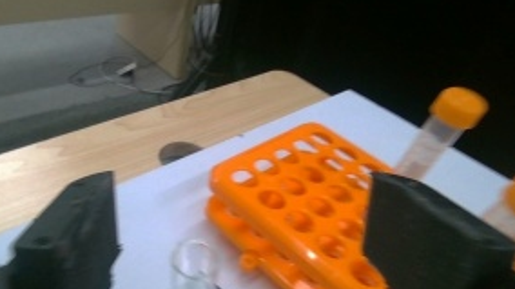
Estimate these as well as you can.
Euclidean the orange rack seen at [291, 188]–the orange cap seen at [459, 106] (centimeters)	10
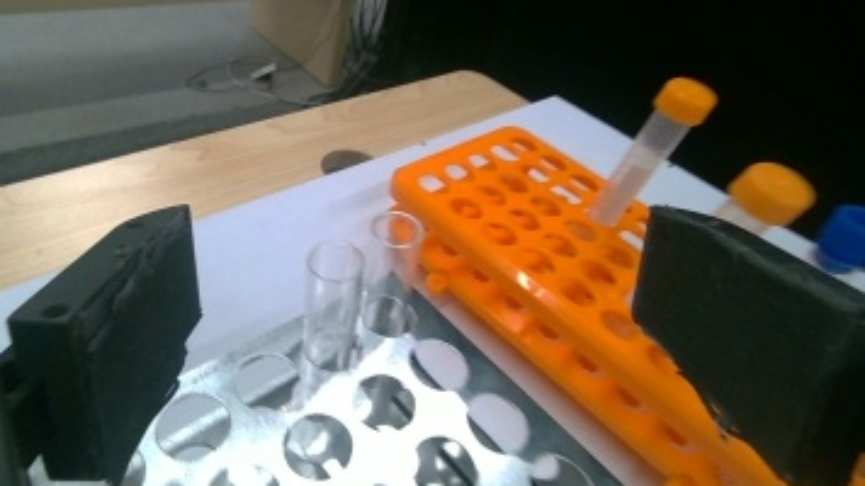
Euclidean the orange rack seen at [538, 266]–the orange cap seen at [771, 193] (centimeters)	10
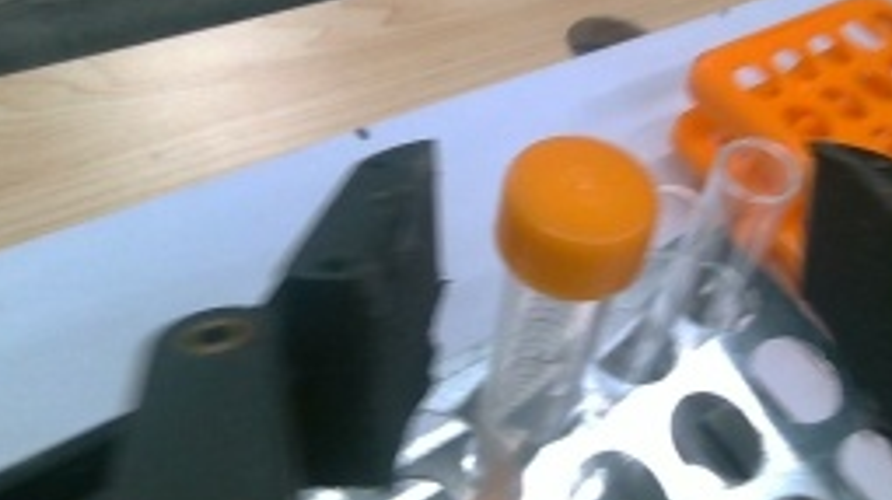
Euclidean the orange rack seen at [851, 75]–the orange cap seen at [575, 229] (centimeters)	22
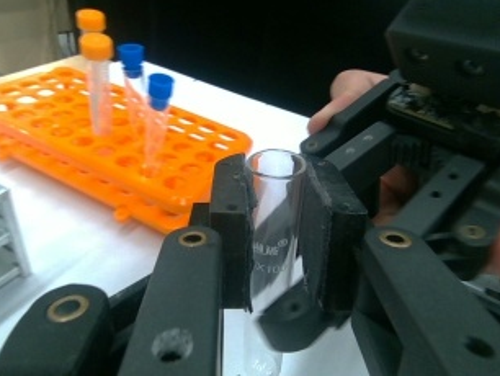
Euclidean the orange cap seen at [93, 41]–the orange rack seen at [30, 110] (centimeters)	12
